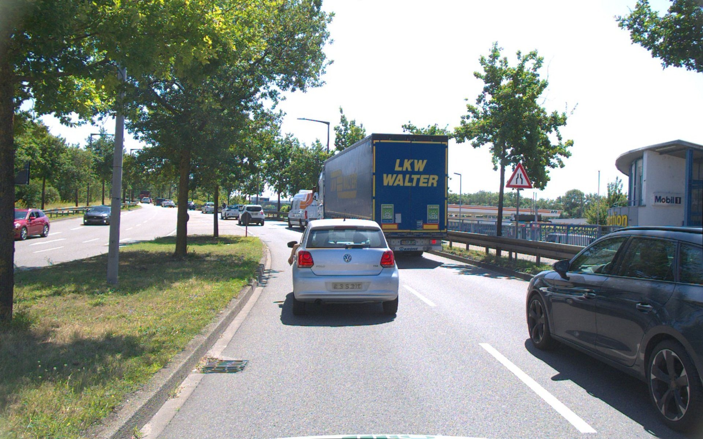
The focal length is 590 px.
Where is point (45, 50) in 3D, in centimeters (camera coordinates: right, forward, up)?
(-327, 619, 166)

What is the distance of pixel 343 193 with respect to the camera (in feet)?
83.8

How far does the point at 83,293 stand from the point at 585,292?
8654mm

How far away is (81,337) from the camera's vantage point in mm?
6690

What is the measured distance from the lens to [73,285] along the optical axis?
11.3 metres

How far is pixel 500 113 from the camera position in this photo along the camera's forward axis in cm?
1924

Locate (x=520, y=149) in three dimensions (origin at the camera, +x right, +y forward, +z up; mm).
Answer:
(5109, 18538, 1975)

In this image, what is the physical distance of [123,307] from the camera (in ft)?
29.8

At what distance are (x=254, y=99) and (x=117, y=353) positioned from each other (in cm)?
1431

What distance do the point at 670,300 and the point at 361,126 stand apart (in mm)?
40200

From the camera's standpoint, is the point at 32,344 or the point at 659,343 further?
the point at 32,344

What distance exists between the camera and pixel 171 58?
7301mm

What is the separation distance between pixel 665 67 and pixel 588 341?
5607mm

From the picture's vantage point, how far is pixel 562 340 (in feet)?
21.8

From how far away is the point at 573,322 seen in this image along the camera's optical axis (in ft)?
20.2

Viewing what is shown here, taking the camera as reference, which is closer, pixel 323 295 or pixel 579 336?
pixel 579 336

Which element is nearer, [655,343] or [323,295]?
[655,343]

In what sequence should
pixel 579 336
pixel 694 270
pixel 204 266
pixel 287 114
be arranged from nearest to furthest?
pixel 694 270, pixel 579 336, pixel 204 266, pixel 287 114

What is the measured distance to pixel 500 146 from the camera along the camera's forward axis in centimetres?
1856

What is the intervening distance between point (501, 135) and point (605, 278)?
13006mm

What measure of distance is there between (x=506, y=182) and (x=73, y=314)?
1240cm

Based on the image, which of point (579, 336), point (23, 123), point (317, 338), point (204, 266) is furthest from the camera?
point (204, 266)

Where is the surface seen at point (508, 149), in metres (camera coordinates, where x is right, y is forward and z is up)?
(5.30, 20.75, 2.24)
